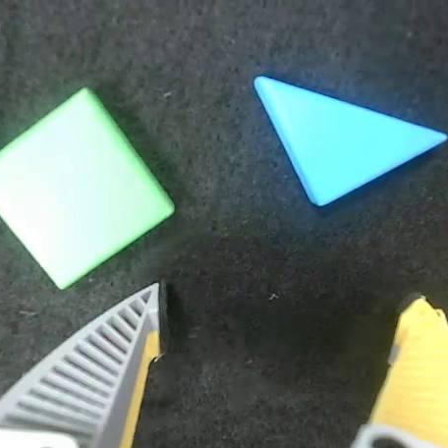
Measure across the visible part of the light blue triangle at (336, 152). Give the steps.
Actual size ≈ 2.4 cm
Edge pixels: (320, 205), (352, 104)
Apparent size = sqrt((352 - 320)^2 + (205 - 104)^2) = 106 px
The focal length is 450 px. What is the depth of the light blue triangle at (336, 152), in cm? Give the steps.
Depth = focal length * actual size / apparent size = 450 * 2.4 / 106 = 10.2 cm
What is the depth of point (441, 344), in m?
0.100
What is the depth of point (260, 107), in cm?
11.2
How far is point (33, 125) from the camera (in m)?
0.112
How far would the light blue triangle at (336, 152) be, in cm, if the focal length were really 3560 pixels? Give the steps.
Depth = focal length * actual size / apparent size = 3560 * 2.4 / 106 = 80.6 cm
